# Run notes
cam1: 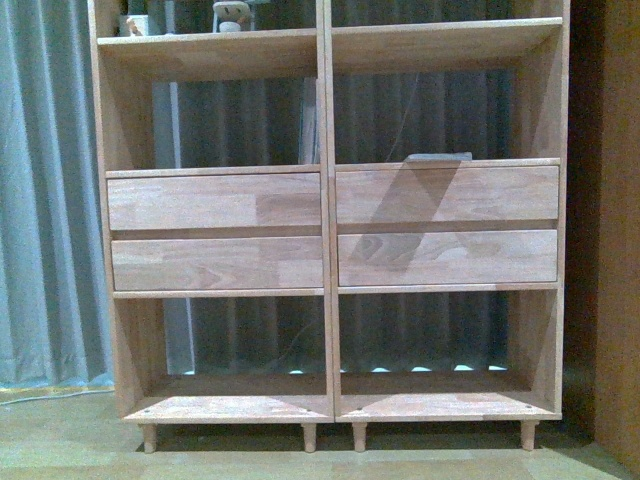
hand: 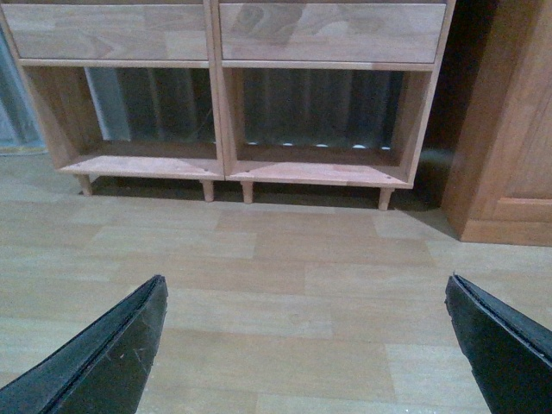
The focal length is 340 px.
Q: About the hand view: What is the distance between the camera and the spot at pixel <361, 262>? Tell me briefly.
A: 36.1 inches or so.
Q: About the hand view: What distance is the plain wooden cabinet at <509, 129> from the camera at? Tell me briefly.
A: 32.5 inches, roughly.
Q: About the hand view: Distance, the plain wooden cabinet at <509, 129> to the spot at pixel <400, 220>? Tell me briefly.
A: They're about 15.1 inches apart.
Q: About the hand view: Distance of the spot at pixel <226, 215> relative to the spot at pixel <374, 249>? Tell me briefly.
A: The distance is about 18.4 inches.
